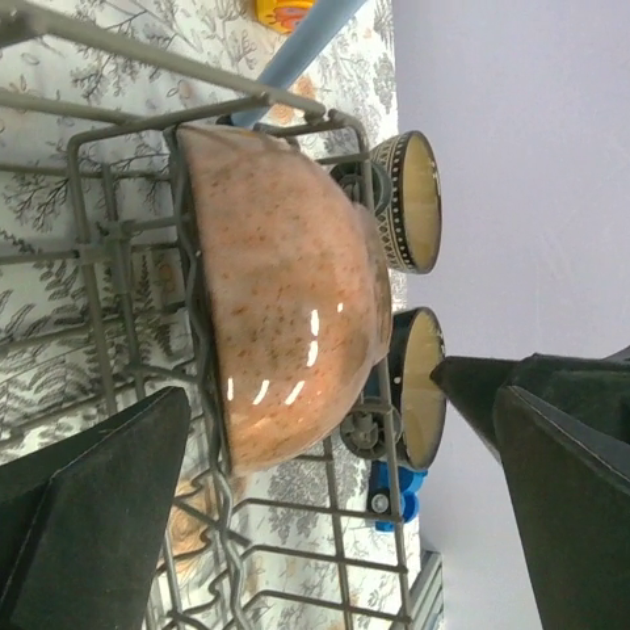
Need the bowl @ (285, 295)'s length. Measure in centimetres. 10.2
